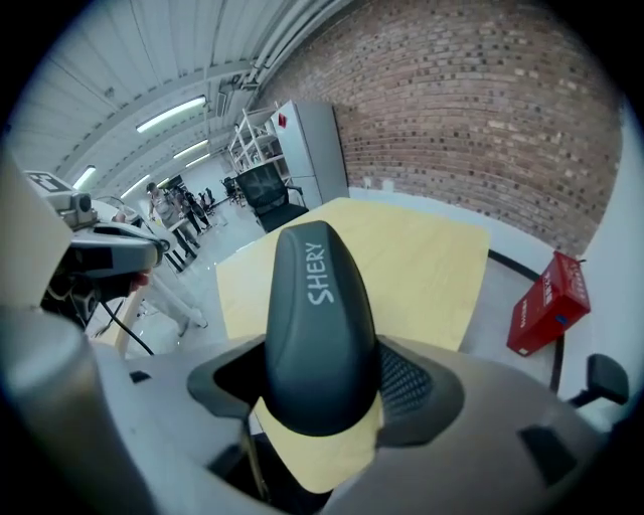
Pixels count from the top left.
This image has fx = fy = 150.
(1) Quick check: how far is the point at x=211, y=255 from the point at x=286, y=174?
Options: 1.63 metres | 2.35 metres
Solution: 2.35 metres
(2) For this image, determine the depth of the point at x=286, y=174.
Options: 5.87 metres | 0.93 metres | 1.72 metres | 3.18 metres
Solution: 3.18 metres
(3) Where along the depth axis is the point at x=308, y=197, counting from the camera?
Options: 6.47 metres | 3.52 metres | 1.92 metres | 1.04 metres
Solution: 1.92 metres
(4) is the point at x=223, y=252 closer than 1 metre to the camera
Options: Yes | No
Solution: No
